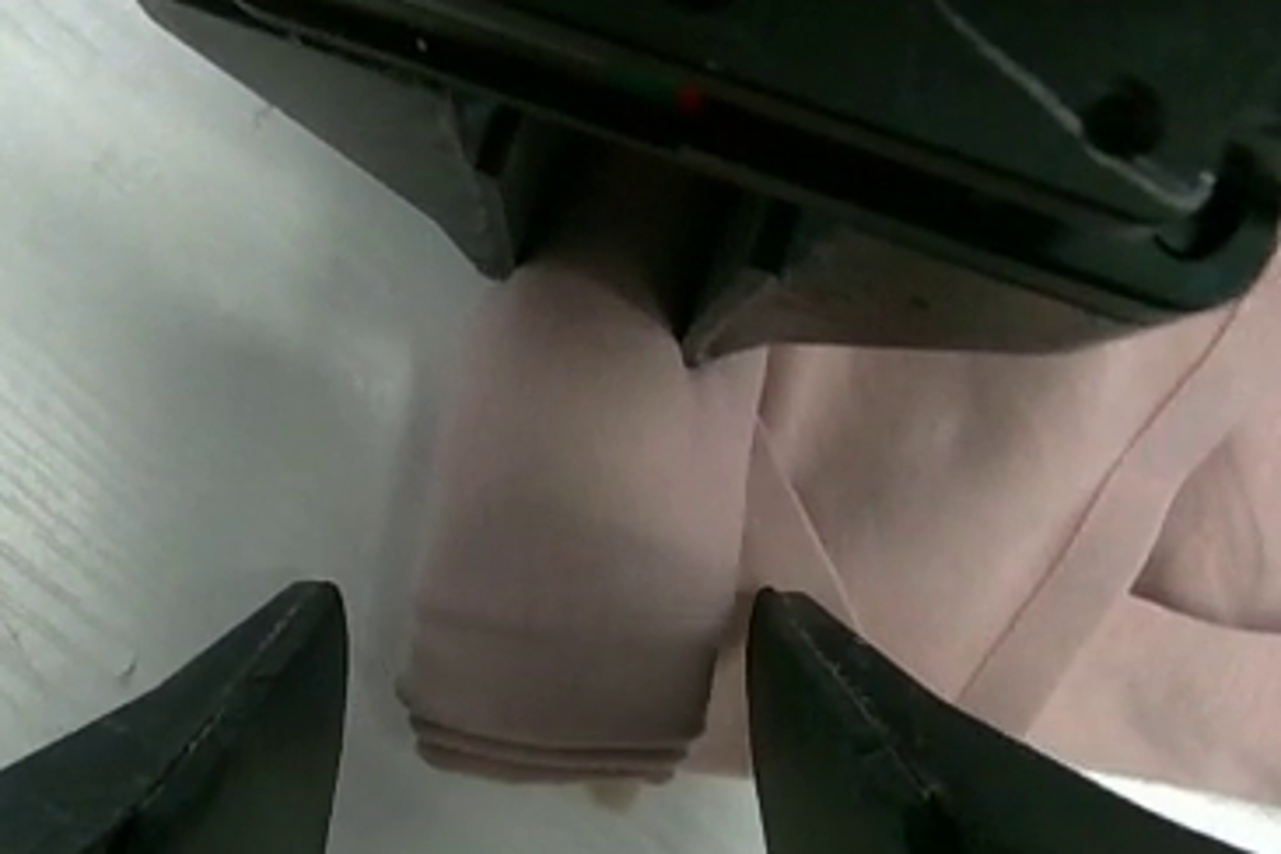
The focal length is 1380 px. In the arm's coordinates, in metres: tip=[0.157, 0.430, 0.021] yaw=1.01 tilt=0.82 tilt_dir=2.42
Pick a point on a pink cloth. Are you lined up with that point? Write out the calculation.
Pink cloth: at (1118, 544)
Where the gripper would land, going straight down: (518, 592)
Error right in the image ≈ 0.077 m
Error up in the image ≈ 0.002 m
Image right, in the arm's axes = (cos(yaw), sin(yaw)) = (cos(1.01), sin(1.01)) = (0.532, 0.847)
Image up, in the arm's axes = (-sin(yaw), cos(yaw)) = (-0.847, 0.532)
Move = error right * image right + error up * image up = 0.077 * (0.532, 0.847) + 0.002 * (-0.847, 0.532) = (0.039, 0.066) m
New position = tip + move = (0.157, 0.430) + (0.039, 0.066) = (0.196, 0.496) m
Distance to move = sqrt(0.039^2 + 0.066^2) = 0.077 m
Lined up (within 0.02 m)? 0.077 >= 0.02, so no
